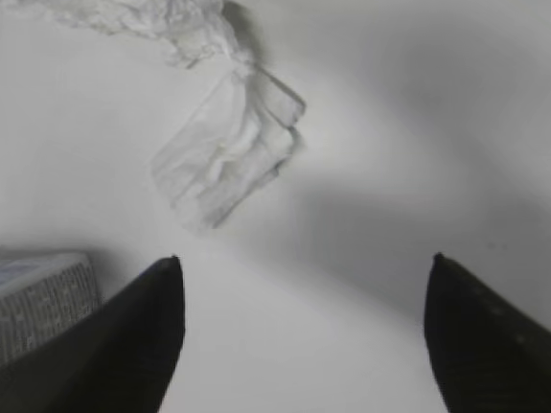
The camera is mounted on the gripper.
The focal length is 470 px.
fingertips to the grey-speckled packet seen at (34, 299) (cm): 11
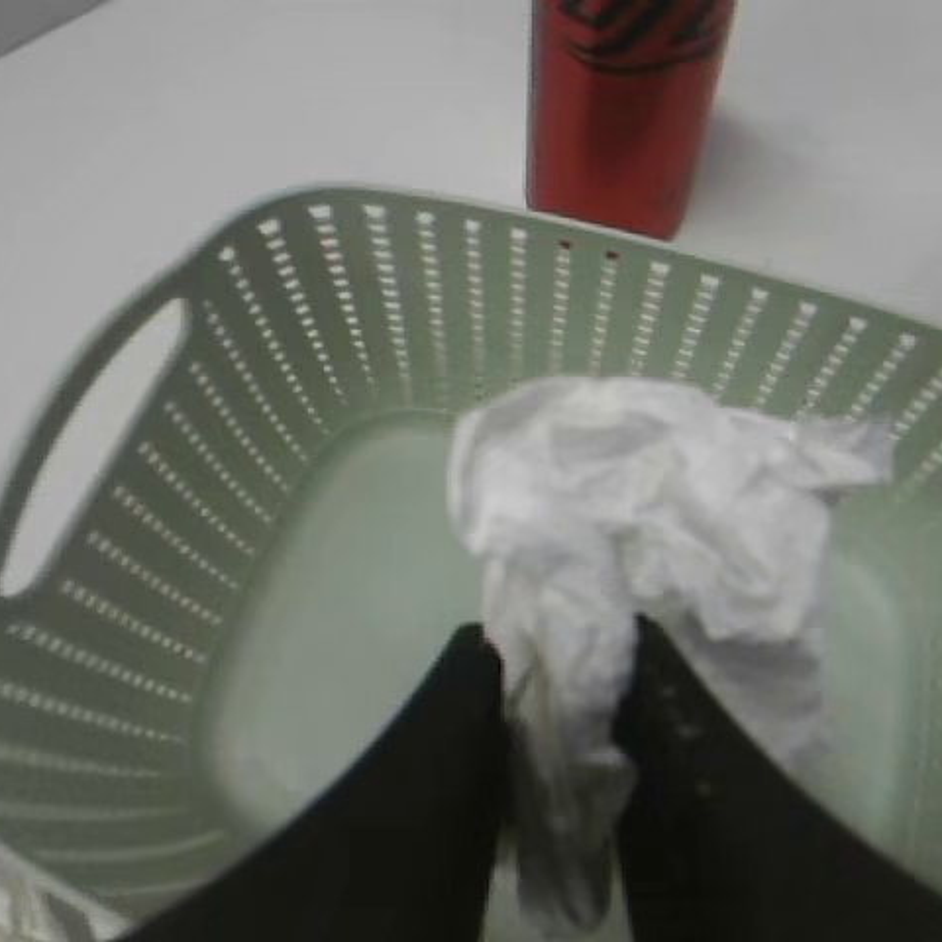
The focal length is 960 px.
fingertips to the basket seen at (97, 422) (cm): 21
